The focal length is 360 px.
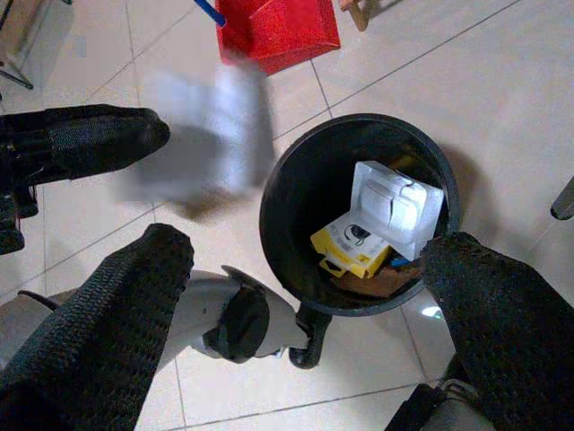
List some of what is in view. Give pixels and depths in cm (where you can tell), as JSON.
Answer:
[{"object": "wrapper", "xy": [210, 121]}, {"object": "yellow box", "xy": [345, 243], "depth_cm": 57.9}, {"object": "white packet", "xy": [394, 201], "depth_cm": 52.5}]

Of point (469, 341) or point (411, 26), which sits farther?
point (411, 26)

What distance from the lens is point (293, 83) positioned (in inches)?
32.17

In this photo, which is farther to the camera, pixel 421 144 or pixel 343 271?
pixel 343 271

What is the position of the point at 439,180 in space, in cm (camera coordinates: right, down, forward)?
(20.0, -4.1, 46.7)

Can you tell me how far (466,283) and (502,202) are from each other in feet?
1.901

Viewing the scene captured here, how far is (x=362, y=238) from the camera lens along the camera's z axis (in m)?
0.575

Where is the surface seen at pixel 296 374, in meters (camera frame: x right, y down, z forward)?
(0.022, 0.321, 0.710)

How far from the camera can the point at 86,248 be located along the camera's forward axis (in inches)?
44.59

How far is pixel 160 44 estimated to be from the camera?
1089 mm

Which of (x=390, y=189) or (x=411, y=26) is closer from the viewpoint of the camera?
(x=390, y=189)

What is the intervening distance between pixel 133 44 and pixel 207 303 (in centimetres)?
111.5

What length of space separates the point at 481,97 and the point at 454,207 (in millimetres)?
303

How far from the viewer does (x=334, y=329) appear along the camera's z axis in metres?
0.690

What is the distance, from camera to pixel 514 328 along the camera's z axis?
66 millimetres

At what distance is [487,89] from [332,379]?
0.583 m

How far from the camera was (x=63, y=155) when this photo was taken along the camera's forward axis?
167 mm

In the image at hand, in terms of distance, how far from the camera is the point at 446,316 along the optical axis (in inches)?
3.48
